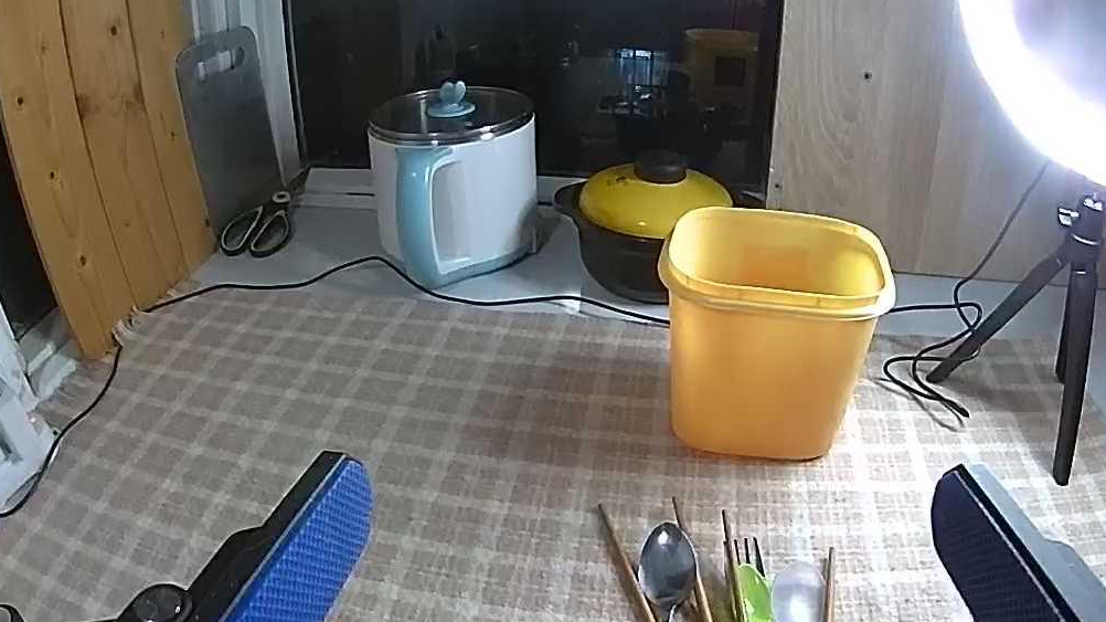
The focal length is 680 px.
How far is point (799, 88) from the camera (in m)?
0.643
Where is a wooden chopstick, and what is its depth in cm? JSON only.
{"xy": [627, 572], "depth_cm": 38.2}
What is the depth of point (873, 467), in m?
0.466
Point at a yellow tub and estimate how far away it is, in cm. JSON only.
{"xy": [774, 297], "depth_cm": 38.9}
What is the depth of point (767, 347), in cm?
40.9
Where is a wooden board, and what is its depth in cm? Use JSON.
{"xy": [87, 233], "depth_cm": 48.1}
